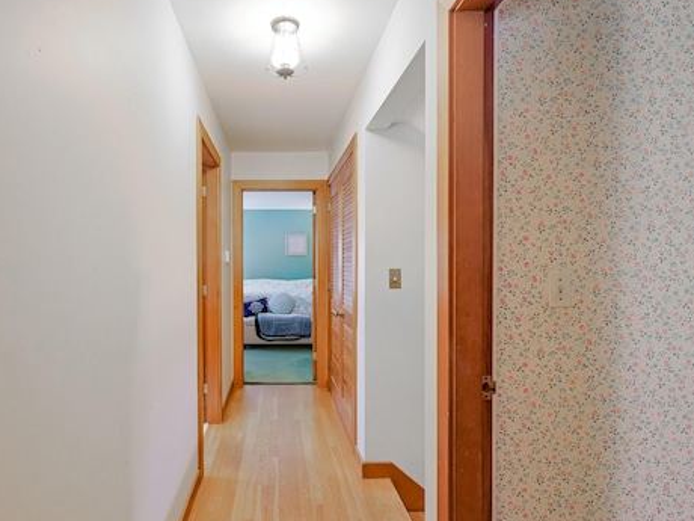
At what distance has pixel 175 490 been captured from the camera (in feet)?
6.32

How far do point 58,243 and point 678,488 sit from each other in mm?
1797

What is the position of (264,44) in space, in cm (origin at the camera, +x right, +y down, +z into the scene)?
(-42, -107, 232)

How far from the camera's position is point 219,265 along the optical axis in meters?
3.50

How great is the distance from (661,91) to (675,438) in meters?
1.01

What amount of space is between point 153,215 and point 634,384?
1662 mm

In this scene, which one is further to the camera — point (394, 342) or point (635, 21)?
point (394, 342)

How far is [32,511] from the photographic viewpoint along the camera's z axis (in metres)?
0.79

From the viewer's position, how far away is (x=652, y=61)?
1.44m

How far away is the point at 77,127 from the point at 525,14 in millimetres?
1271

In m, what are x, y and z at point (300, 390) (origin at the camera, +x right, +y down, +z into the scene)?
(-0.45, 1.24, 4.36)

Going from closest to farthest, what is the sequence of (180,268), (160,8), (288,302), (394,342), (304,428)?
(160,8), (180,268), (394,342), (304,428), (288,302)

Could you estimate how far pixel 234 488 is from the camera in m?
2.46

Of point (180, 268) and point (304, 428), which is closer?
point (180, 268)

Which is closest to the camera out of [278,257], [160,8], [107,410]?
[107,410]

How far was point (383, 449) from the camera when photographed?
267cm

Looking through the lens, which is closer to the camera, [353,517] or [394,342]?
[353,517]

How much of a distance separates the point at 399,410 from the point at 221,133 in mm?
2466

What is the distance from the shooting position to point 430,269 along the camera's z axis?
63.4 inches

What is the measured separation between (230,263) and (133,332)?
9.30ft

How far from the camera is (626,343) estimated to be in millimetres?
1434

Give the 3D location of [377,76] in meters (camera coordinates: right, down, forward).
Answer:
(0.15, -0.92, 2.38)

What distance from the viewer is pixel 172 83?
1983mm
